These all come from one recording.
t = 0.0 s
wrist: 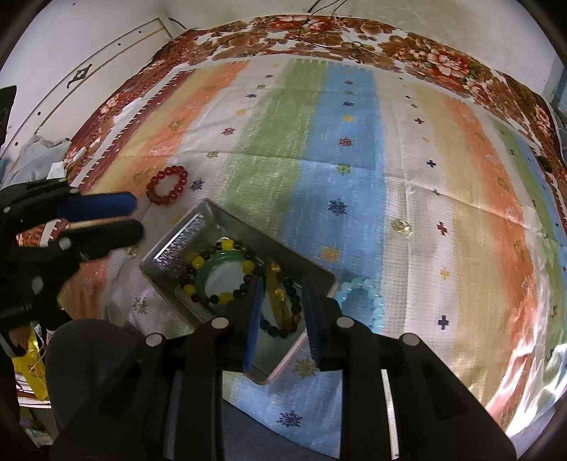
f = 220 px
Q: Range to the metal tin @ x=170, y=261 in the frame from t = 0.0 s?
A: About 7.5 inches.
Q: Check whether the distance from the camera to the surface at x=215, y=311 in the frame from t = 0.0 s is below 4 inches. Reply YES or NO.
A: NO.
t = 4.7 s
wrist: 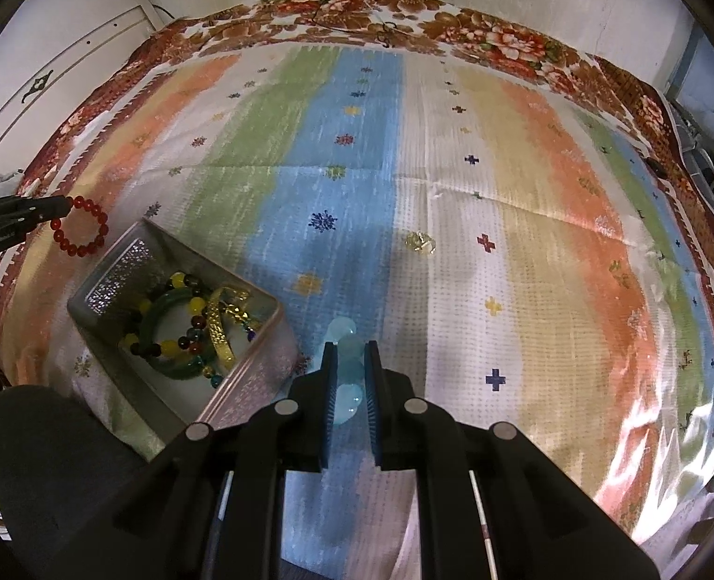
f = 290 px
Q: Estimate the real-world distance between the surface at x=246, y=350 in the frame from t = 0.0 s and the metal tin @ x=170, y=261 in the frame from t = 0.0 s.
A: About 6.2 inches.
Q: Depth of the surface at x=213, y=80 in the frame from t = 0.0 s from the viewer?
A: About 17.8 inches.
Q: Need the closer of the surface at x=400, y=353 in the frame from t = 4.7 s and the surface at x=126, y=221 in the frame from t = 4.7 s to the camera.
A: The surface at x=400, y=353 in the frame from t = 4.7 s.
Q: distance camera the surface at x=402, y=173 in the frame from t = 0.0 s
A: About 10.5 inches.
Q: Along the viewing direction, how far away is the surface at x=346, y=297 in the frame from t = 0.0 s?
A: About 7.9 inches.
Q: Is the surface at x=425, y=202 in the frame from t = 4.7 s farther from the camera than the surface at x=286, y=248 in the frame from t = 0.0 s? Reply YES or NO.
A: YES.
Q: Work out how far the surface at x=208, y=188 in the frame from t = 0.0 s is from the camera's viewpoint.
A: About 11.0 inches.
